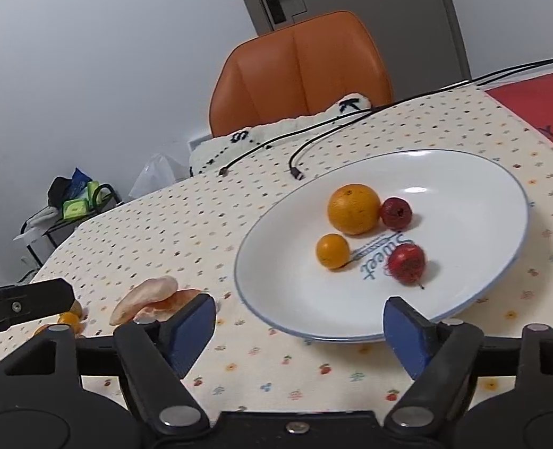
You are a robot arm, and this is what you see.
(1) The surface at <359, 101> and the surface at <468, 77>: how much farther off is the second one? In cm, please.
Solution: By about 82.3 cm.
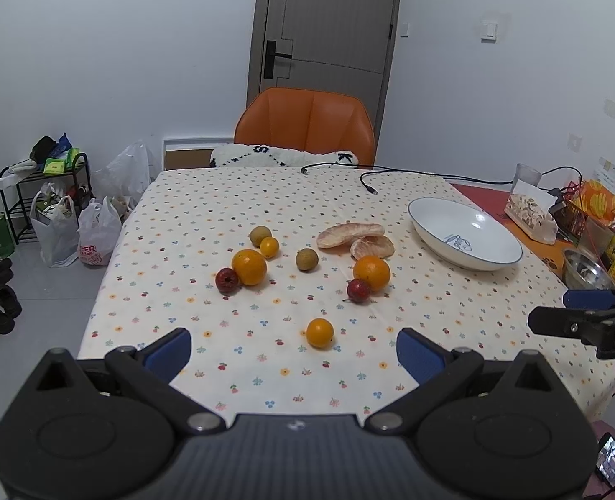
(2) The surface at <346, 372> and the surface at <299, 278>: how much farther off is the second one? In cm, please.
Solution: By about 10.3 cm.
